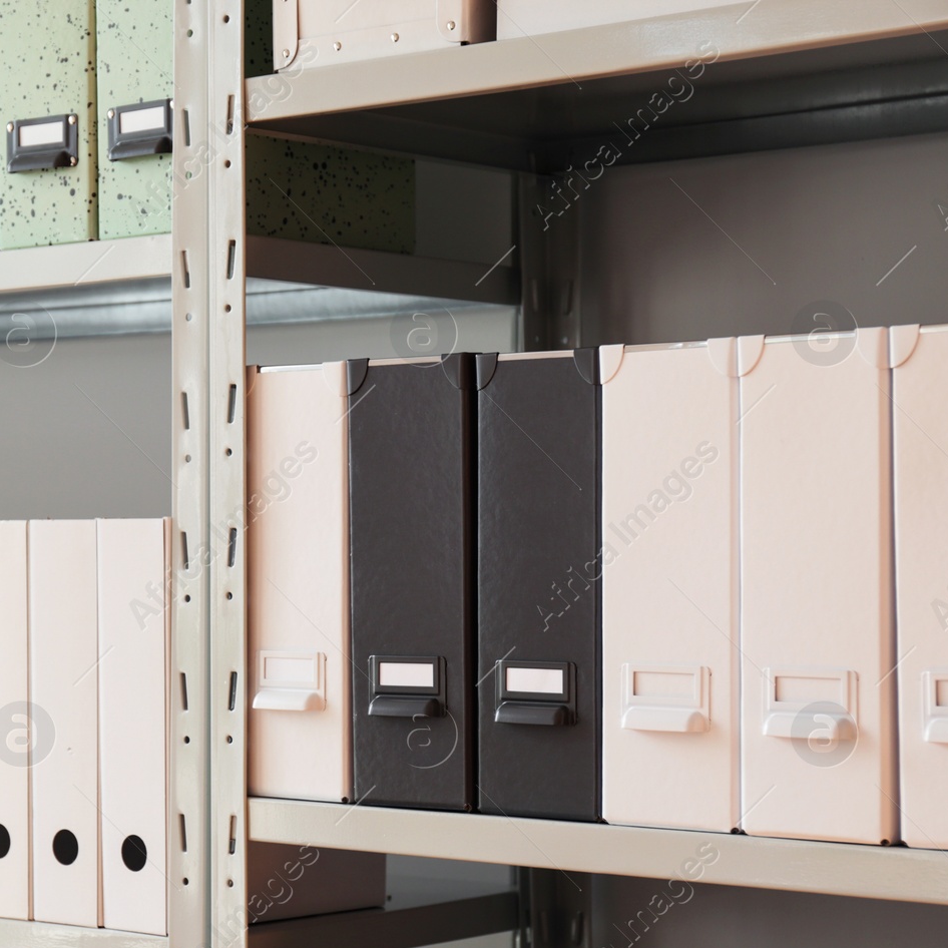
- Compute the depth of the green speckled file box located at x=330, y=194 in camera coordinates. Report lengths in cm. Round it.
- 193cm.
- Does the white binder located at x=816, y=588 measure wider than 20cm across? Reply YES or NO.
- NO.
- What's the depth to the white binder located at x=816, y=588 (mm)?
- 1592mm.
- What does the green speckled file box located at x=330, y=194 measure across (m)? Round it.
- 0.08m.
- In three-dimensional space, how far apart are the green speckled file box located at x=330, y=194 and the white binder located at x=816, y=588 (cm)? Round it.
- 55cm.
